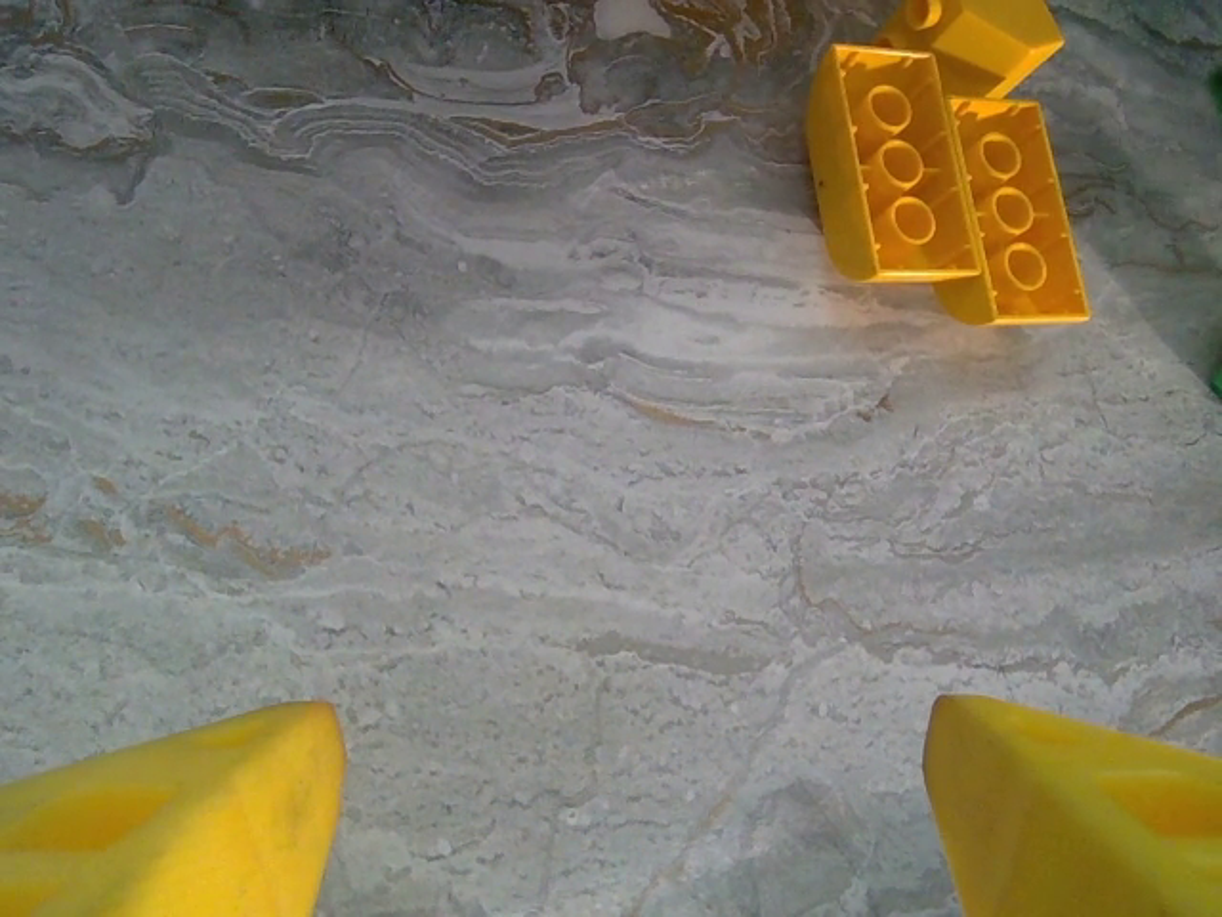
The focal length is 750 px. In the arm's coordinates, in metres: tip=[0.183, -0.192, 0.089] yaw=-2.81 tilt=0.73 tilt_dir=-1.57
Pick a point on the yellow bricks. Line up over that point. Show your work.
Yellow bricks: at (946, 182)
Where the gripper would land: (533, 698)
Offset right in the picture ≈ 0.100 m
Offset up in the picture ≈ 0.128 m
Picture right, in the arm's axes = (cos(yaw), sin(yaw)) = (cos(-2.81), sin(-2.81)) = (-0.946, -0.326)
Picture up, in the arm's axes = (-sin(yaw), cos(yaw)) = (0.326, -0.946)
Move = offset right × picture right + offset up × picture up = 0.100 × (-0.946, -0.326) + 0.128 × (0.326, -0.946) = (-0.053, -0.154) m
Target = tip + move = (0.183, -0.192) + (-0.053, -0.154) = (0.130, -0.346) m
Length of the move = √((-0.053)² + (-0.154)²) = 0.163 m
Lined up before the move (within 0.02 m)? 0.163 ≥ 0.02, so no
